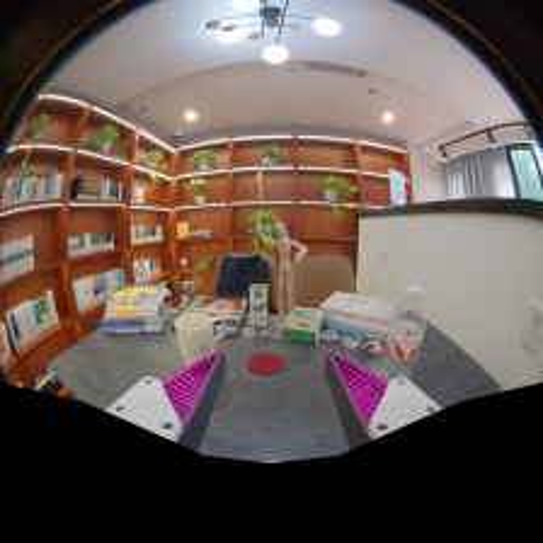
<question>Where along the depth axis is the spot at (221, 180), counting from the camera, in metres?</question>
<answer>Approximately 2.498 metres.</answer>
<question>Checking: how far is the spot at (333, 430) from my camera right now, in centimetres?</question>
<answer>I'd estimate 25.9 centimetres.</answer>
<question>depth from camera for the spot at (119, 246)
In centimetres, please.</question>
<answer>168.7 centimetres or so.</answer>
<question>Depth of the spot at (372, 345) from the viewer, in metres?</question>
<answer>It's 0.503 metres away.</answer>
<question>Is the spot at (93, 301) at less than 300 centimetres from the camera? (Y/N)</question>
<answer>Y</answer>
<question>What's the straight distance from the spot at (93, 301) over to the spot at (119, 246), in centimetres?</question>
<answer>Best guess: 64.3 centimetres.</answer>
